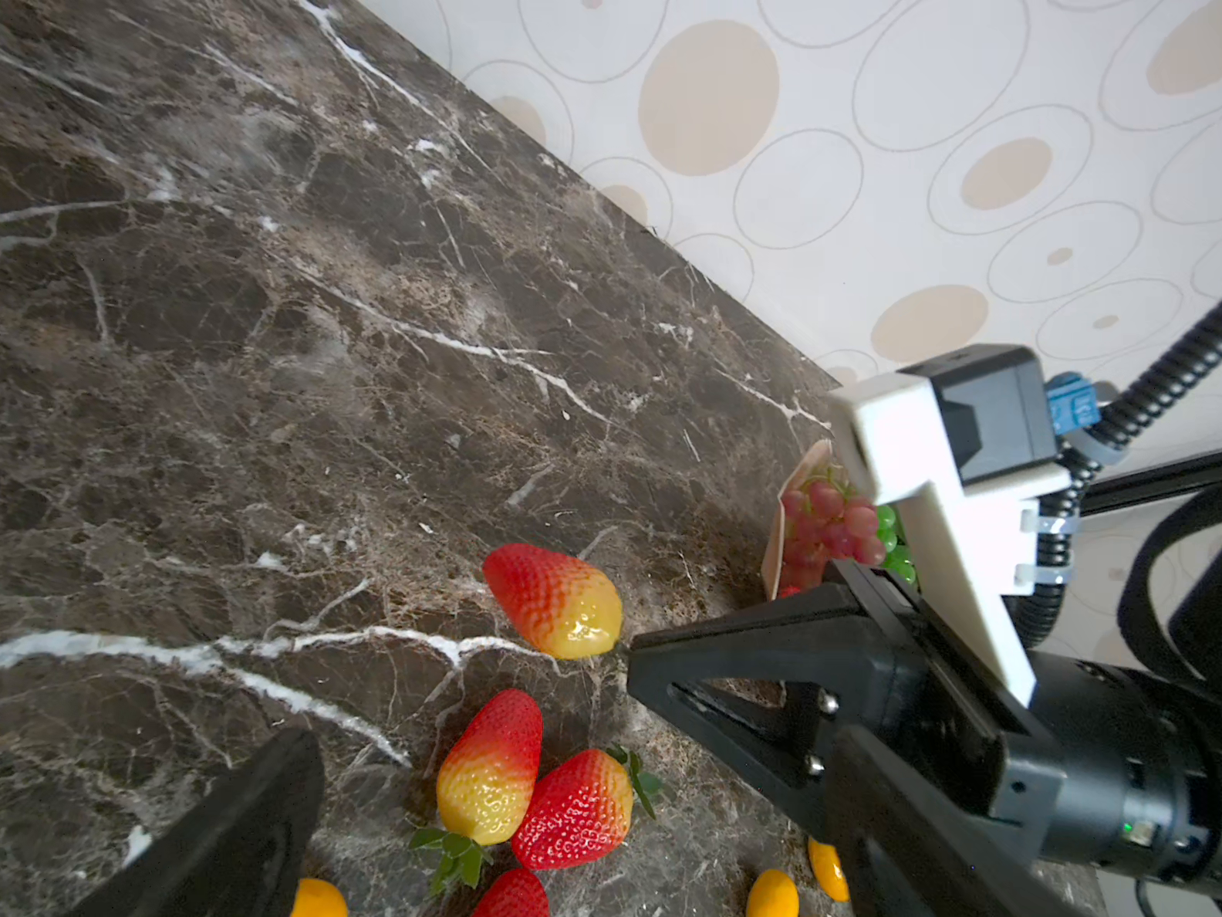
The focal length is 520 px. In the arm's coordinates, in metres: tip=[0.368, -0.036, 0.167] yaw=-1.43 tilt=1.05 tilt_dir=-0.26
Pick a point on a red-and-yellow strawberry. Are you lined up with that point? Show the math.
Red-and-yellow strawberry: at (555, 593)
Going straight down, the gripper lands at: (347, 750)
Gap right in the picture ≈ 0.040 m
Gap up in the picture ≈ 0.047 m
Picture right, in the arm's axes = (cos(yaw), sin(yaw)) = (cos(-1.43), sin(-1.43)) = (0.140, -0.990)
Picture up, in the arm's axes = (-sin(yaw), cos(yaw)) = (0.990, 0.140)
Move = gap right · picture right + gap up · picture up = 0.040 · (0.140, -0.990) + 0.047 · (0.990, 0.140) = (0.052, -0.033) m
Target = tip + move = (0.368, -0.036) + (0.052, -0.033) = (0.420, -0.069) m
Distance to move = √(0.052² + (-0.033)²) = 0.062 m
Lined up (within 0.02 m)? 0.062 ≥ 0.02, so no
